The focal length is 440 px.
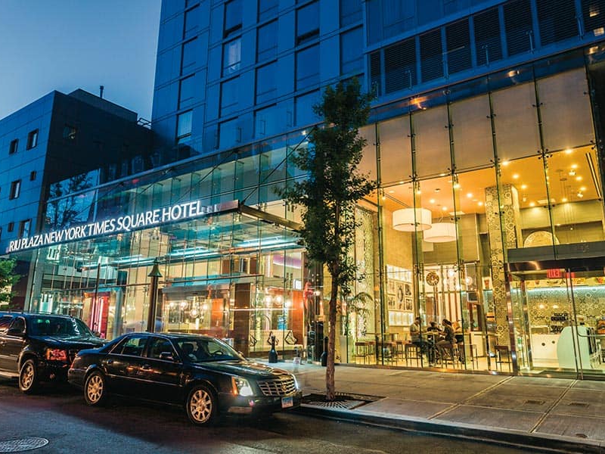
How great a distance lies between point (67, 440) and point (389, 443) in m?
4.85

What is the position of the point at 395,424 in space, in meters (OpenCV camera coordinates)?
(1.68, 3.57, 8.00)

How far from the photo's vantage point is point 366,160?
18072 mm

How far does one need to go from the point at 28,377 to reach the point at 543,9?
19910 millimetres

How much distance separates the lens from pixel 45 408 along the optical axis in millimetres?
8920

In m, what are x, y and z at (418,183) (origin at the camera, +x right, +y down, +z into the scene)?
(4.37, -1.64, 16.65)

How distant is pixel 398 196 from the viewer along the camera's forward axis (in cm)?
1769

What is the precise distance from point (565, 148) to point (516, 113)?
201cm

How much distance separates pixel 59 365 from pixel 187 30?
2772 cm

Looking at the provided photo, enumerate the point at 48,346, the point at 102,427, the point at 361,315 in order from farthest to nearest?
the point at 361,315, the point at 48,346, the point at 102,427

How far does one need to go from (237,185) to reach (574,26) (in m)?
15.3

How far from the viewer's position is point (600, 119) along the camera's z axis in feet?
44.7

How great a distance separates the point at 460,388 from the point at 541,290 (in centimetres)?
531

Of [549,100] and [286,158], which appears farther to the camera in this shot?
[286,158]

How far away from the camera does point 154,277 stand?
52.7 ft

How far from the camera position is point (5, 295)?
28306 millimetres

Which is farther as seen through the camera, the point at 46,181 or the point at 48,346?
the point at 46,181

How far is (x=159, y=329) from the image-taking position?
72.9 feet

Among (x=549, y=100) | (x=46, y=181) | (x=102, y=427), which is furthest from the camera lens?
(x=46, y=181)

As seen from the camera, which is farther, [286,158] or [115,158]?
[115,158]

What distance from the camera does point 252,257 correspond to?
19.7 metres

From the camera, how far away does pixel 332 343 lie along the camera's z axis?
10541 millimetres

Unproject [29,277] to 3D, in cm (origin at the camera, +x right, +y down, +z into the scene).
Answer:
(-1899, 349, 3098)
